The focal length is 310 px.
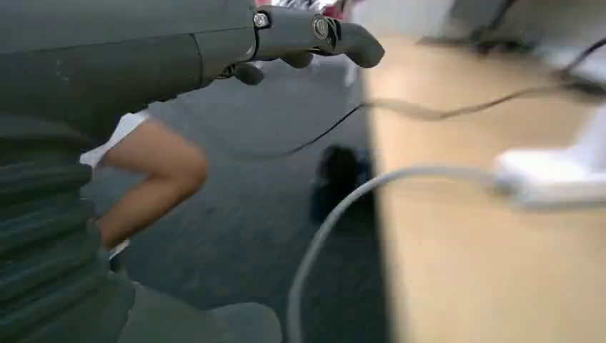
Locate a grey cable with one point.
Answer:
(331, 219)

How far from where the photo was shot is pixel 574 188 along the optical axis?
272 millimetres

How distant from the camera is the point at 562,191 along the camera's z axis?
271 mm
